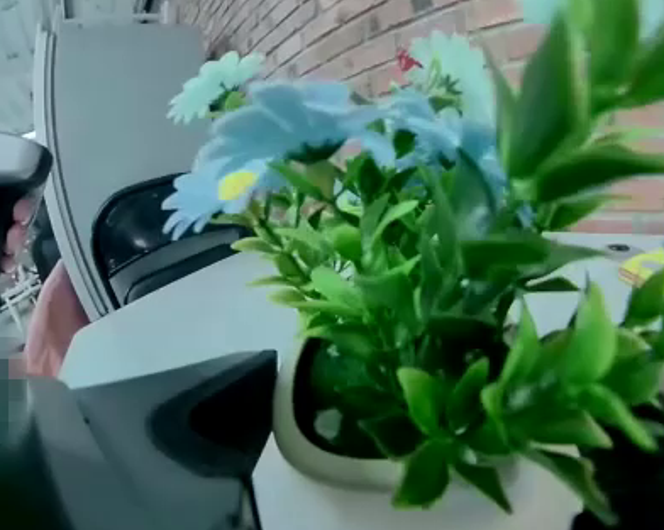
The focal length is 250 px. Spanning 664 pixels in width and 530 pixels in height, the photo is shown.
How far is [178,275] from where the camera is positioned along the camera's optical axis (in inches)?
30.22

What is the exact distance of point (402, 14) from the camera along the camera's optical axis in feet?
1.017

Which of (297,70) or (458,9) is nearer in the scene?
(458,9)

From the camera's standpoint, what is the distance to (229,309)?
36.0 centimetres

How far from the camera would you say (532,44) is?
0.198m

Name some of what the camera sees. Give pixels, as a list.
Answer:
- flowers (449, 263)

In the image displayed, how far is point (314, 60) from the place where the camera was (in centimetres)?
48.9

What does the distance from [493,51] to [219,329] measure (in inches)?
20.56

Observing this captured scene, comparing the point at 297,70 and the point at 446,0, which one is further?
the point at 297,70

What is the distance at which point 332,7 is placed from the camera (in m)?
0.397

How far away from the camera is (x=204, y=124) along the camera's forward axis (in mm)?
798

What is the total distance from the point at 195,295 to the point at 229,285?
0.065 meters

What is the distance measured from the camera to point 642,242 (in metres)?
0.162

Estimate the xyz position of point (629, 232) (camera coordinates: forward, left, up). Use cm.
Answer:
(19.7, -40.2, 3.4)

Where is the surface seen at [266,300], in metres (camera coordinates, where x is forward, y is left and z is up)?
(0.353, 0.087, -0.047)

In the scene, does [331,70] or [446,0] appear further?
[331,70]

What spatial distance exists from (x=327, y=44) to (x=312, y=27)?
0.243ft

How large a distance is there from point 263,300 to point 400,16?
506mm
